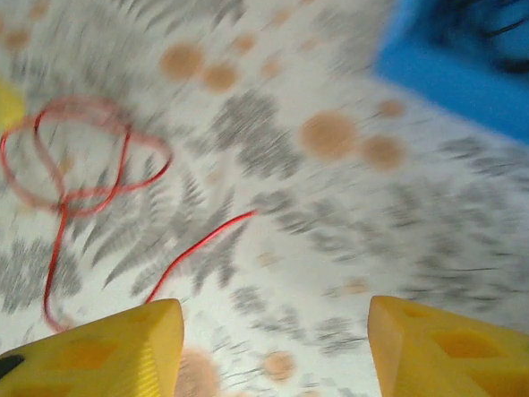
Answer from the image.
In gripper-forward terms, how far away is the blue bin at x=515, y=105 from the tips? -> About 13.5 cm.
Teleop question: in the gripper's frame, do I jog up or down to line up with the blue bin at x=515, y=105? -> Up.
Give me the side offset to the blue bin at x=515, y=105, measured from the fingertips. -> Right 14.4 cm.
